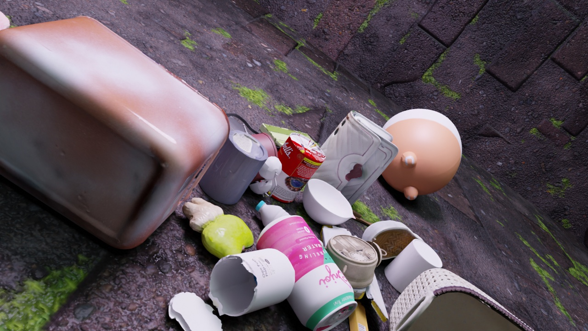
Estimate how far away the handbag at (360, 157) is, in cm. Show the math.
Edge pixels: (377, 124), (331, 185)
Real size across the view ≈ 17.6 cm
Apparent size = √((377 - 331)² + (185 - 124)²) = 76 px
Focal length ≈ 420 px
Depth = focal length × real size / apparent size = 420 × 17.6 / 76 = 97.3 cm
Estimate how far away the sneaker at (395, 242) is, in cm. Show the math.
Edge pixels: (372, 223), (400, 252)
Real size across the view ≈ 8.8 cm
Apparent size = √((400 - 372)² + (252 - 223)²) = 40 px
Depth = focal length × real size / apparent size = 420 × 8.8 / 40 = 92.4 cm
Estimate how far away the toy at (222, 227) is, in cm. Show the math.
Edge pixels: (198, 197), (237, 253)
Real size across the view ≈ 10.2 cm
Apparent size = √((237 - 198)² + (253 - 197)²) = 68 px
Depth = focal length × real size / apparent size = 420 × 10.2 / 68 = 63.0 cm
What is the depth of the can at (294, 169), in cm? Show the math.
Edge pixels: (310, 139), (267, 196)
Real size across the view ≈ 14.3 cm
Apparent size = √((310 - 267)² + (196 - 139)²) = 71 px
Depth = focal length × real size / apparent size = 420 × 14.3 / 71 = 84.6 cm
